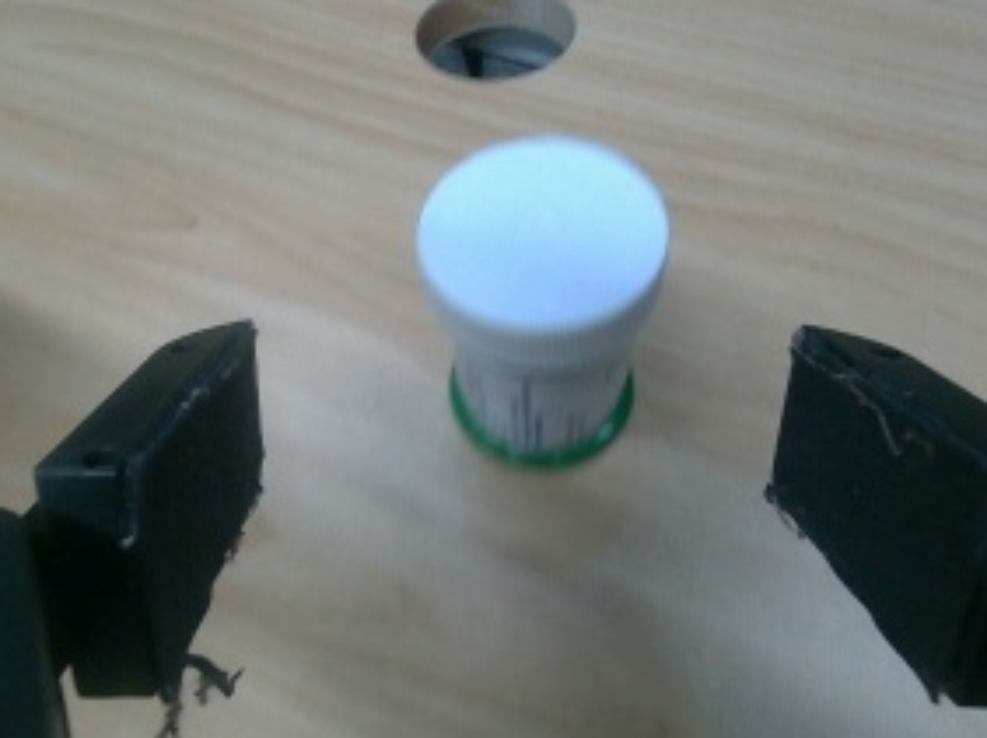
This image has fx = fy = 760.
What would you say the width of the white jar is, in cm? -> 3.4
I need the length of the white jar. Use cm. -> 6.3
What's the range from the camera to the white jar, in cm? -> 11.6
